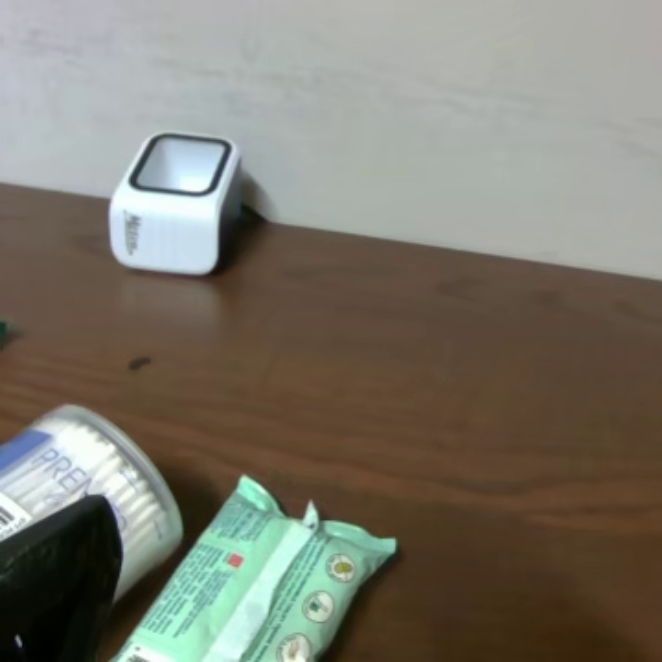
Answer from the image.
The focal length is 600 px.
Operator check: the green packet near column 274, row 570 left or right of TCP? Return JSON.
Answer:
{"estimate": "left"}
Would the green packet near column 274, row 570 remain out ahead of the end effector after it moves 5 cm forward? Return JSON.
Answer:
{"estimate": true}
